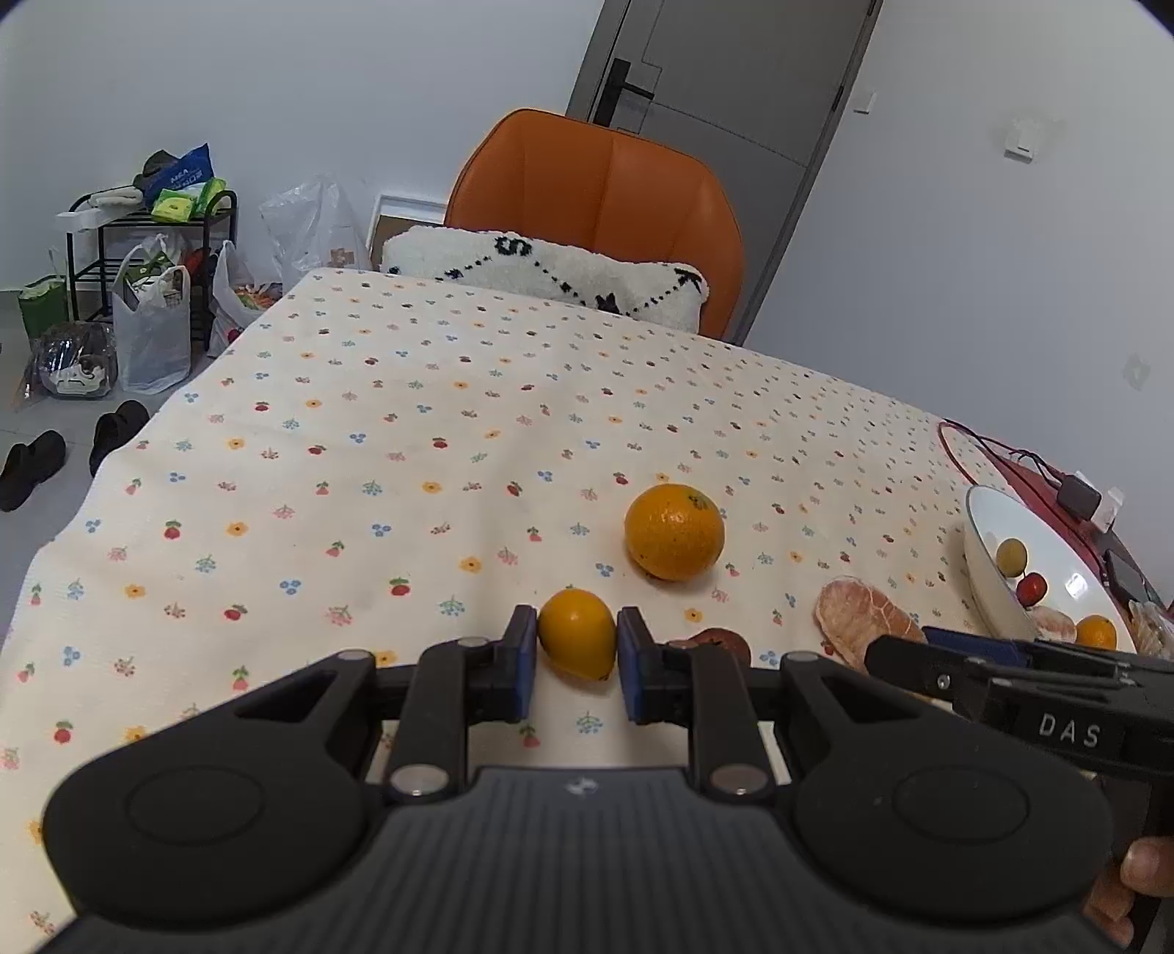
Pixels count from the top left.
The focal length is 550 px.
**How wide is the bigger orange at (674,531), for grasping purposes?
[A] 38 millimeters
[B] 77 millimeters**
A

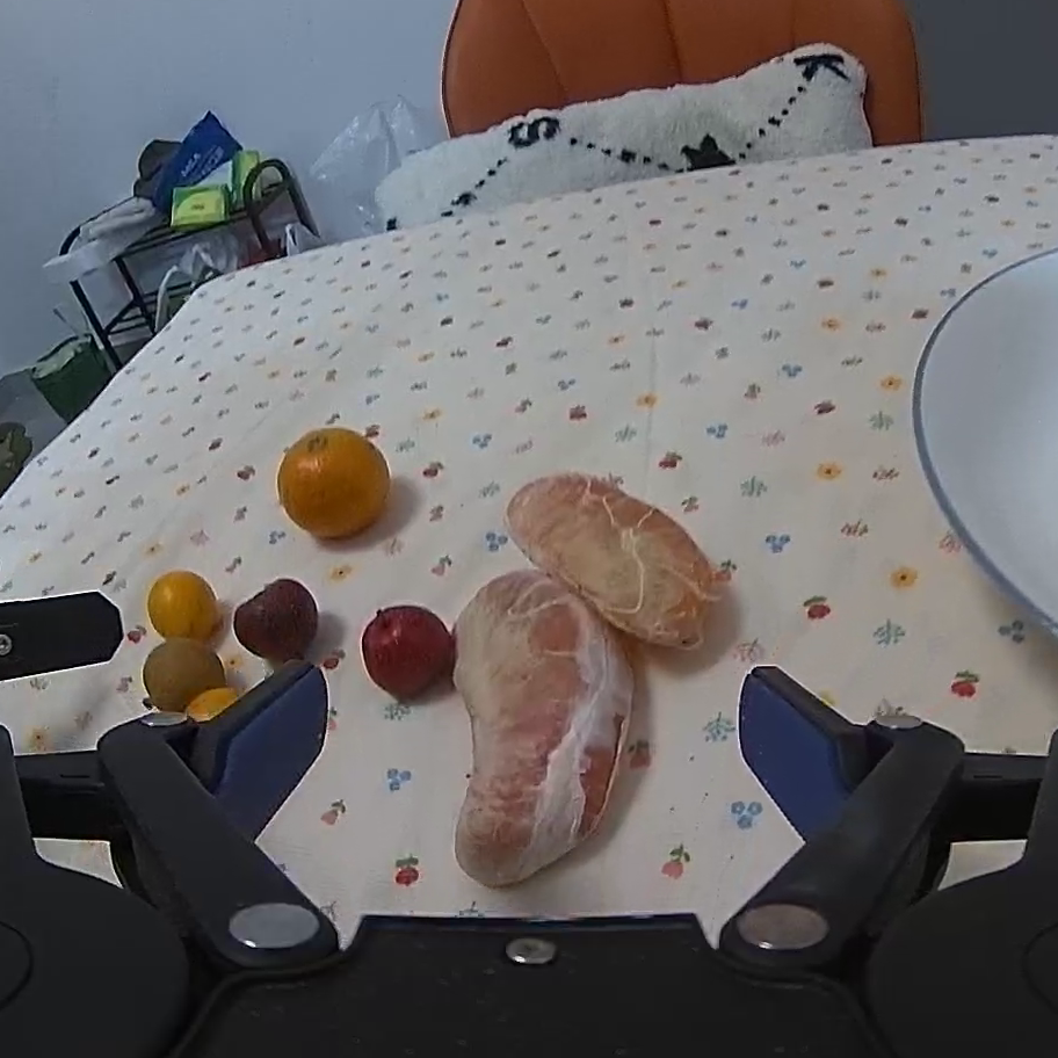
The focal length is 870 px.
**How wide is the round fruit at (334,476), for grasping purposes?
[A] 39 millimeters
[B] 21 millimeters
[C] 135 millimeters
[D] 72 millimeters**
A

